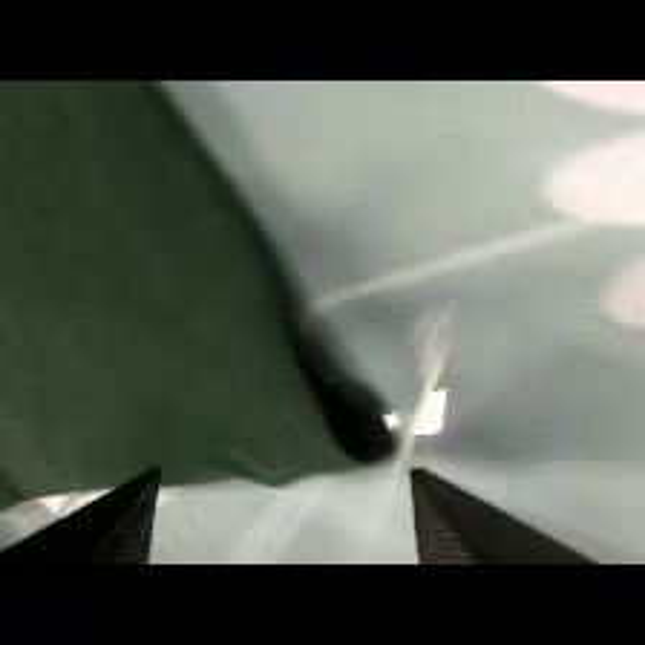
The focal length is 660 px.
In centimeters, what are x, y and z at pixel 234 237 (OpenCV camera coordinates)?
(-1.2, -3.1, 16.8)

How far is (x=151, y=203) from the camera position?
0.569 ft

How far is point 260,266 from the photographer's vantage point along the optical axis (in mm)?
171

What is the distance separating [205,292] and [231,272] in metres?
0.013

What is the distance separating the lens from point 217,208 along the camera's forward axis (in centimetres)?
16.5

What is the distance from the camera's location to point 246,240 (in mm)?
168

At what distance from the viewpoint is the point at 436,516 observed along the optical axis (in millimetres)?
172

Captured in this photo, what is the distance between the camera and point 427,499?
17.8 cm

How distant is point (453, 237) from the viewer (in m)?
0.142

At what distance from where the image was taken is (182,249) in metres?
0.178

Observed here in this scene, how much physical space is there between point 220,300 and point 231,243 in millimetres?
20

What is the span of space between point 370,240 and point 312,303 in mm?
28

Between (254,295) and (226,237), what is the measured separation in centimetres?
1.7

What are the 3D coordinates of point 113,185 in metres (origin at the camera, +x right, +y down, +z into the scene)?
(-0.045, -0.046, 0.177)

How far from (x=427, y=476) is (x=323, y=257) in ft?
0.228

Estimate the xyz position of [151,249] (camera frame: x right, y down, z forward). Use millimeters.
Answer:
(-36, -31, 184)

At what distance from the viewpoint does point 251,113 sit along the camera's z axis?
0.489 ft

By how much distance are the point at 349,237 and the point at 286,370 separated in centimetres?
4.7
